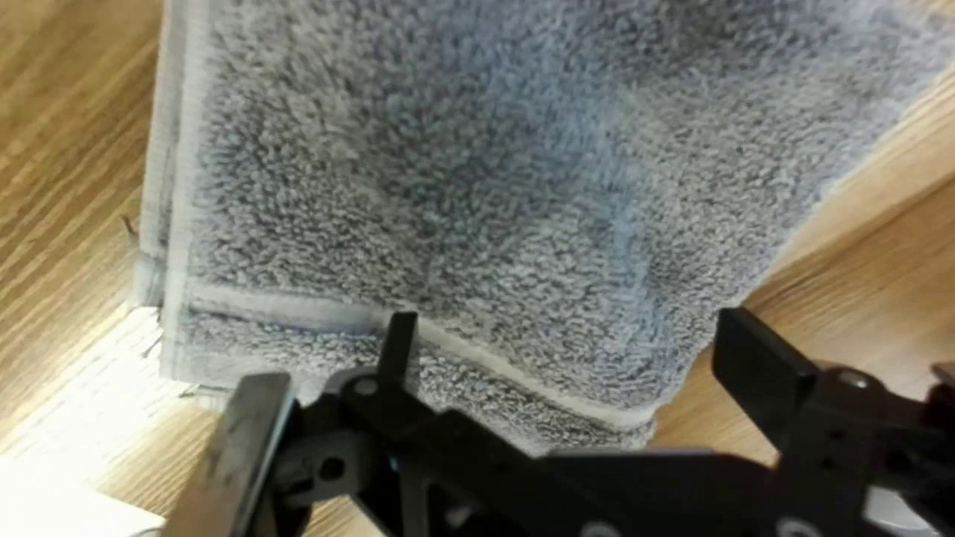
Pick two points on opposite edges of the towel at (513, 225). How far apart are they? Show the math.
True size ≈ 18.4 cm
Edges: (141, 225), (797, 225)
Size in pixels = 797 - 141 = 656 px
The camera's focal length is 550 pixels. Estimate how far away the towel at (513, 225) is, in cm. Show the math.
Distance from the camera = focal length × true size / size in pixels = 550 × 18.4 / 656 = 15.4 cm
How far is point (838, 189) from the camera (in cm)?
16.4
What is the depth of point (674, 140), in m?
0.15
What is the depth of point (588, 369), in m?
0.18
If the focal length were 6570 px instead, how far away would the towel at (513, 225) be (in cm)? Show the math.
Distance from the camera = focal length × true size / size in pixels = 6570 × 18.4 / 656 = 184.3 cm
